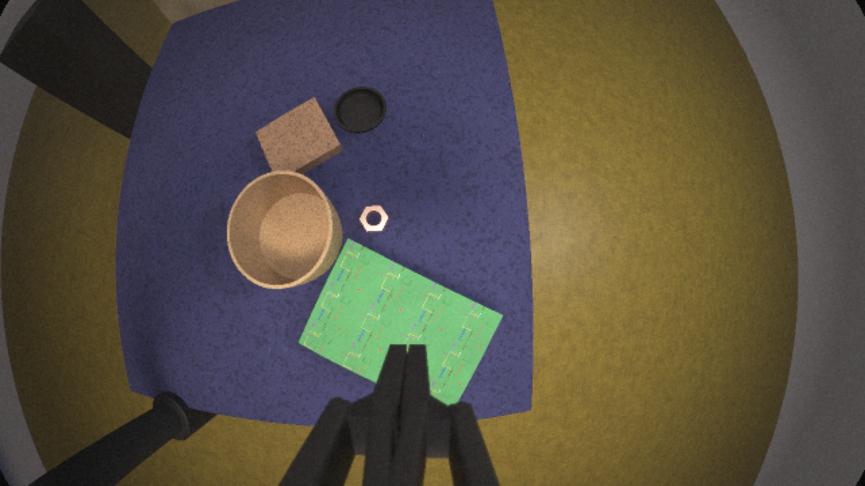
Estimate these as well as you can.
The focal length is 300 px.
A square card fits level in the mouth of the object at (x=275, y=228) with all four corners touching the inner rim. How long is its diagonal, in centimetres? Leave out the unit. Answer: 12
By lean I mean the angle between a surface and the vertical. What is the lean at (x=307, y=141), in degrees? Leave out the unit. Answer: 90
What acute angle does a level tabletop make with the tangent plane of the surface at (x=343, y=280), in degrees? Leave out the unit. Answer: 0
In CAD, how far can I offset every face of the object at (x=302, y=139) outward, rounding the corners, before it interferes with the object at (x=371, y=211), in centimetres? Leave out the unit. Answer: 9
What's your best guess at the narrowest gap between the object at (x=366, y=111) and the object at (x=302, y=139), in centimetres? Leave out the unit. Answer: 1
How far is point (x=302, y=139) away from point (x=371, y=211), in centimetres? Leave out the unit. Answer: 14
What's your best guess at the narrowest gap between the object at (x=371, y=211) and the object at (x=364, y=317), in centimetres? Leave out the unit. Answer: 2
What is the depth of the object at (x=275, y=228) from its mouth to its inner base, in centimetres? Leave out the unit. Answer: 8
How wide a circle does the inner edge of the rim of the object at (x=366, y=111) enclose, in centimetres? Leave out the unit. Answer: 7
